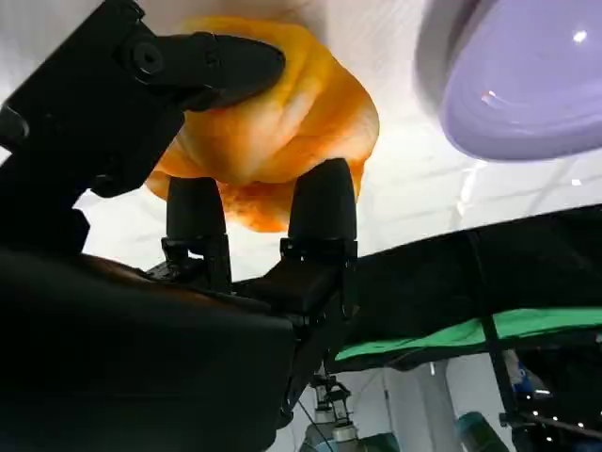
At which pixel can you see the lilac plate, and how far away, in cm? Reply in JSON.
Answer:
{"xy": [528, 84], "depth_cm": 21.1}

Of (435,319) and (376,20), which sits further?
(435,319)

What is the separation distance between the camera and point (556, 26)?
0.575ft

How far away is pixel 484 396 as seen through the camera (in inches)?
72.21

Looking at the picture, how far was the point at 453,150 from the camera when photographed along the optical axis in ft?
0.919

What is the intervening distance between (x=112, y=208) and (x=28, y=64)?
14.4 cm

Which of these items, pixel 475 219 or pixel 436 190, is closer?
pixel 436 190

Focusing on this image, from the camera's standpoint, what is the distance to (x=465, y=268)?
32.28 inches

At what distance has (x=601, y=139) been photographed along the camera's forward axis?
24.3cm

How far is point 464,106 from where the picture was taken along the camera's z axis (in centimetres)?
20.8

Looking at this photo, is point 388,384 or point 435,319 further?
point 388,384

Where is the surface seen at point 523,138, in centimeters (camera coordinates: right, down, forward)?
(15.0, -6.2, 24.7)

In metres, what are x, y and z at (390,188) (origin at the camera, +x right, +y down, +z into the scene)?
(0.081, -0.037, 0.335)

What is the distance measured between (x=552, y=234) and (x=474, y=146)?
72.7cm

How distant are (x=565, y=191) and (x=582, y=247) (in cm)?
49.9

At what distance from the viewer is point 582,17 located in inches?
6.77

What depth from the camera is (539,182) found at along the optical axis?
1.189ft

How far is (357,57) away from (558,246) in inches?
31.94

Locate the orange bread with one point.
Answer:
(272, 121)
